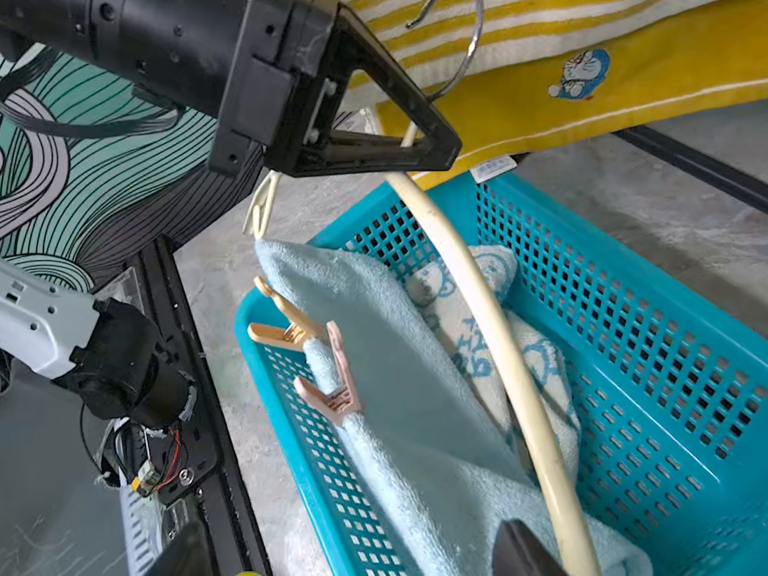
1. how far left-right is the blue towel at (441, 471) relative to the hand
[centimetres] A rough figure will do.
Right 6 centimeters.
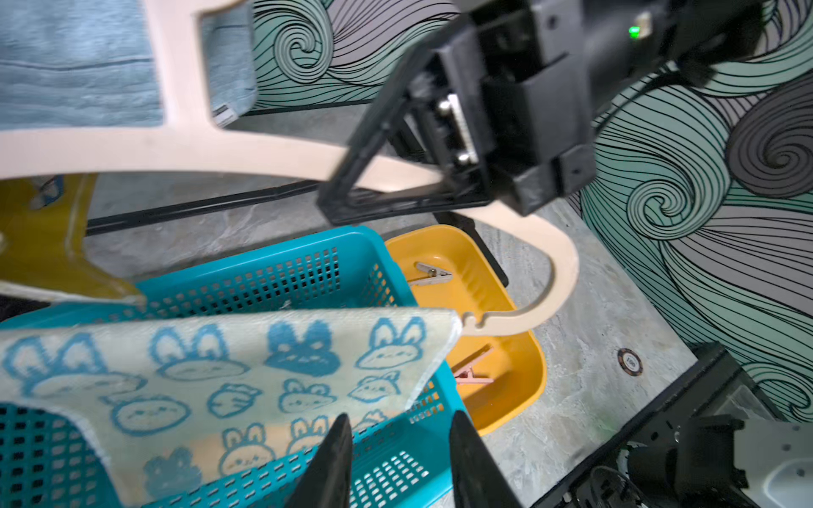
2. how far left-right is the bunny towel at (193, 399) relative to the hand
[centimetres] A rough figure will do.
Left 14 centimeters.
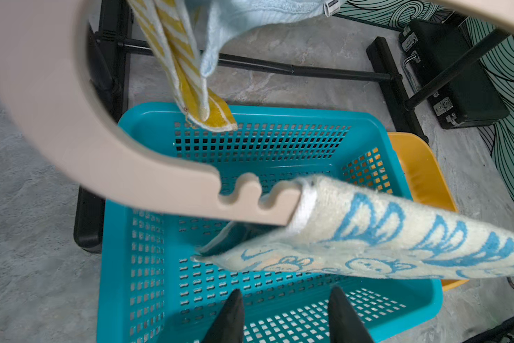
3. how far left-right is the teal basket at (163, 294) relative to the hand
[centimetres] A rough figure will do.
Left 14 centimeters.
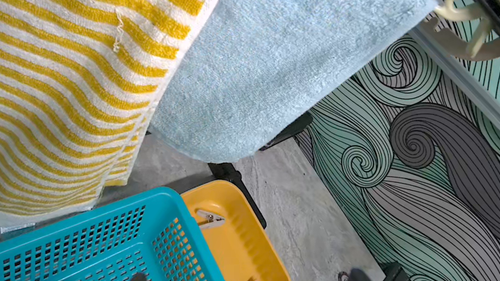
4. how far left-right is the yellow-striped towel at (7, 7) relative to the hand
[centimetres] A rough figure will do.
Left 14 centimeters.
